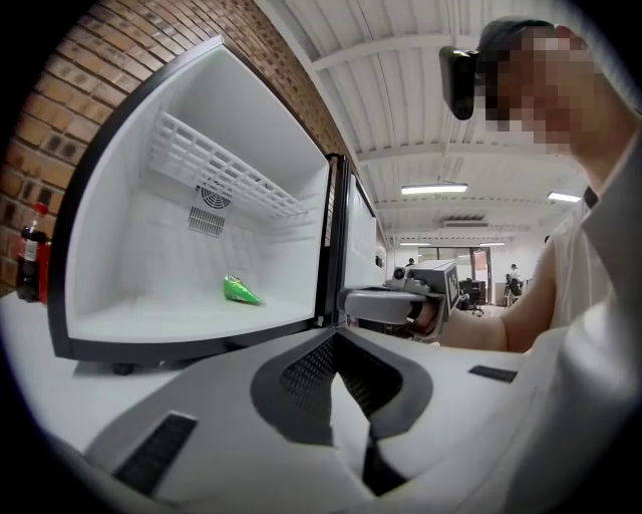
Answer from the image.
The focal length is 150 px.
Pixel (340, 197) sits 372 mm from the camera.
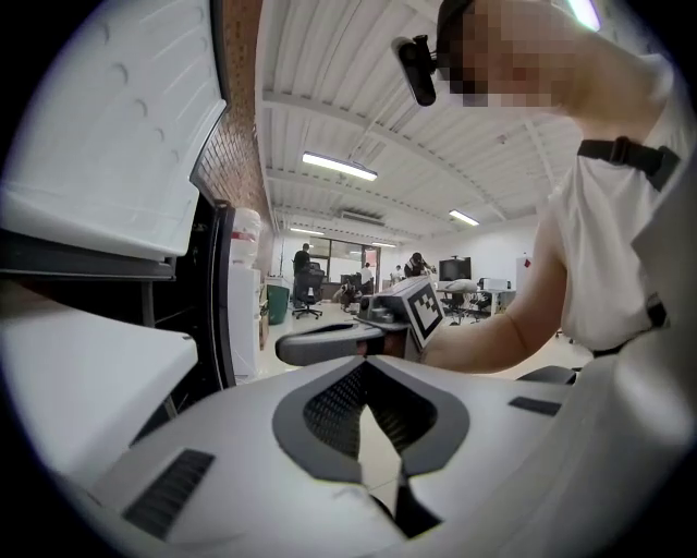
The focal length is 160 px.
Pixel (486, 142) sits 1729 mm from the camera.
